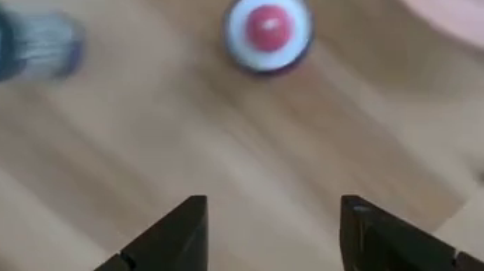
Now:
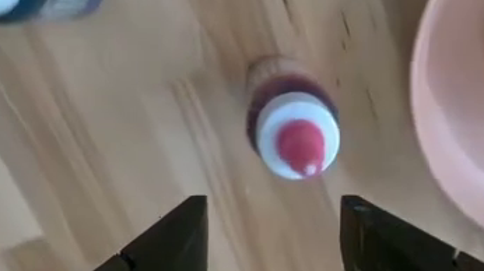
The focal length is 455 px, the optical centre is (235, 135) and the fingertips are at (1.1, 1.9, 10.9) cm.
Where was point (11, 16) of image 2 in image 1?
out of view
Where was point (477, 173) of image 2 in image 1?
out of view
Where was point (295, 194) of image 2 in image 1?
[333, 126]
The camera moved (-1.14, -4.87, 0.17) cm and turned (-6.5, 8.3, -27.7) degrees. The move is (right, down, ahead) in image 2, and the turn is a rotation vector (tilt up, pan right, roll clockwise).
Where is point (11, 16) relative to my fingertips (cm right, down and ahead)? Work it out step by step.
Match in image 1: out of view, so can't triangulate
Depth ≈ 15.4 cm
Right of the camera = (x − centre x) × depth ÷ focal length = (11 − 235) × 15.4 ÷ 455 = -7.6 cm
Down from the camera = (y − centre y) × depth ÷ focal length = (16 − 135) × 15.4 ÷ 455 = -4.0 cm
Offset = (right, down, depth) − fingertips = (-7.6, -4.0, 15.4) − (1.1, 1.9, 10.9) = (-8.7, -5.9, 4.5) cm
Between the fingers? no
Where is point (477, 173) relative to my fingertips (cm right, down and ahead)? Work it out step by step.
Match in image 1: out of view, so can't triangulate
Depth ≈ 23.7 cm
Right of the camera = (x − centre x) × depth ÷ focal length = (477 − 235) × 23.7 ÷ 455 = 12.6 cm
Down from the camera = (y − centre y) × depth ÷ focal length = (173 − 135) × 23.7 ÷ 455 = 2.0 cm
Offset = (right, down, depth) − fingertips = (12.6, 2.0, 23.7) − (1.1, 1.9, 10.9) = (11.5, 0.1, 12.8) cm
Between the fingers? no
